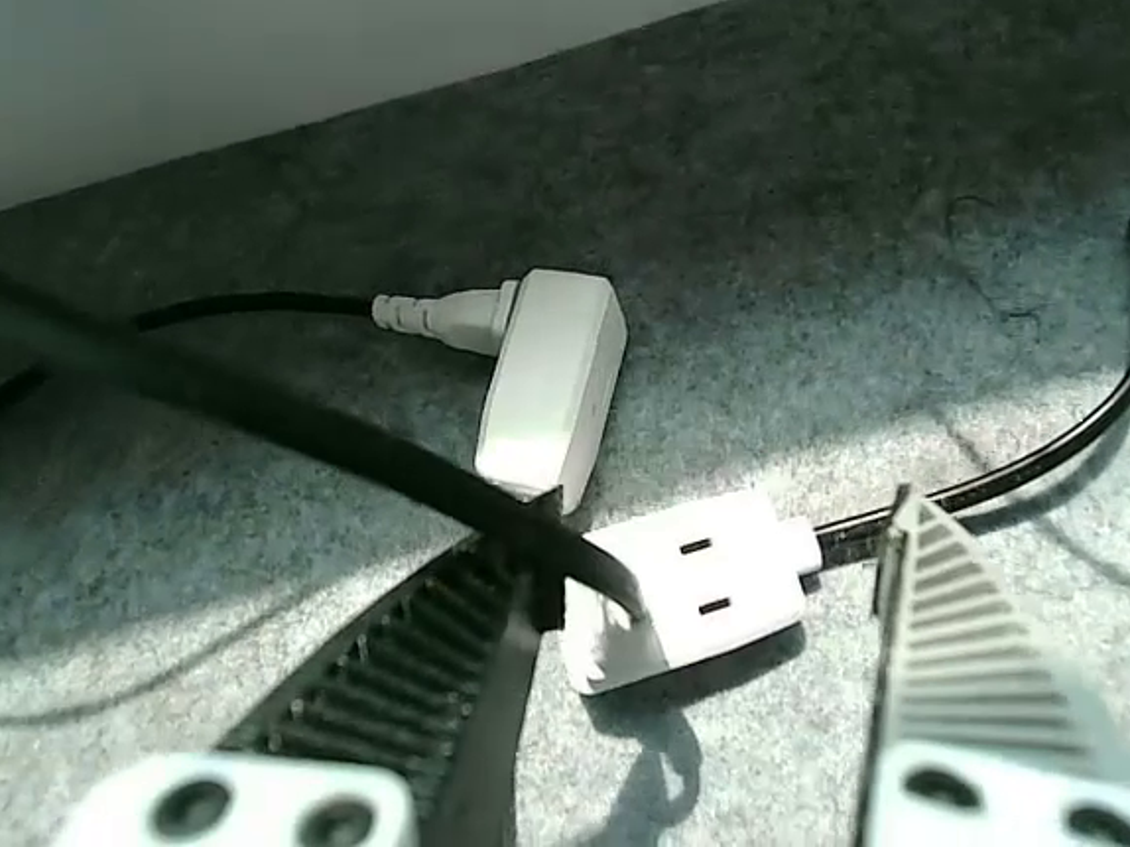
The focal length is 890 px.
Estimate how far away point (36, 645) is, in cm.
20.6
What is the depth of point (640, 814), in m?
0.179
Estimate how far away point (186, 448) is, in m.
0.221
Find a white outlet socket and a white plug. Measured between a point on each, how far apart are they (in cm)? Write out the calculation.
White outlet socket: pixel (695, 580), depth ≈ 18.0 cm
White plug: pixel (550, 383), depth ≈ 18.5 cm
Difference across the image ≈ 5.0 cm
Depth difference = 18.5 − 18.0 = 0.5 cm
Distance = √(difference across the image² + depth difference²) = √(5.0² + 0.5²) = 5.0 cm
